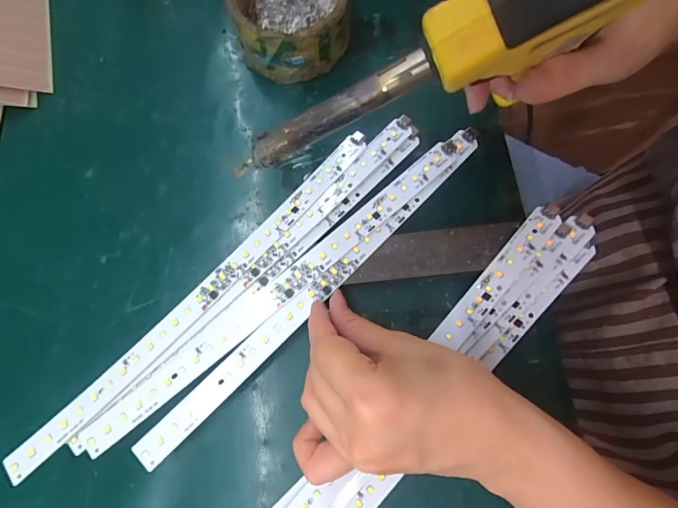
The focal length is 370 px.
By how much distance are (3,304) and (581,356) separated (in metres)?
0.44

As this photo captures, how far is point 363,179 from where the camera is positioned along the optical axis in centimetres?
25.3

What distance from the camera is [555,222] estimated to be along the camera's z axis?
23.3 cm

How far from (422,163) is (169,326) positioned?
19.4 cm

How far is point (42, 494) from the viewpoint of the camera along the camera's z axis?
223mm

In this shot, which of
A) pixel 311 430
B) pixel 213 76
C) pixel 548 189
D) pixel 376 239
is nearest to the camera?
pixel 311 430

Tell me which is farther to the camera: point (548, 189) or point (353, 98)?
point (548, 189)

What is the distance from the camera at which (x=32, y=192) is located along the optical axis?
0.28 metres

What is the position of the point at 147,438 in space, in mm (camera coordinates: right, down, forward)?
(-110, 106, 212)

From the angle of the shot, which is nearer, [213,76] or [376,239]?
[376,239]

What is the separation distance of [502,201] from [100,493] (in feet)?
1.06

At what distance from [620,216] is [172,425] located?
35.9 centimetres

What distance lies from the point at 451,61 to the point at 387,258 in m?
0.13

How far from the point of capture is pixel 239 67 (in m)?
0.30

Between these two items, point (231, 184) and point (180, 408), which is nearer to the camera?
point (180, 408)

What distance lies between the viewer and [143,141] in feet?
0.94

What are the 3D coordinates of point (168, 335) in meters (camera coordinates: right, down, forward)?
(-0.105, 0.051, 0.229)

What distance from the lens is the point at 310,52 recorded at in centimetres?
27.4

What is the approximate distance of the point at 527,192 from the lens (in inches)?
16.02

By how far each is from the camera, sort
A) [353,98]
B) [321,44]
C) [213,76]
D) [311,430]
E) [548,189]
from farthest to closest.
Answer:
[548,189]
[213,76]
[321,44]
[311,430]
[353,98]

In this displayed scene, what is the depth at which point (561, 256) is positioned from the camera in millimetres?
232

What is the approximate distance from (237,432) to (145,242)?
0.14m

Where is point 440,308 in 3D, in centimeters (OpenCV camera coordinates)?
(6.7, 3.6, 24.7)
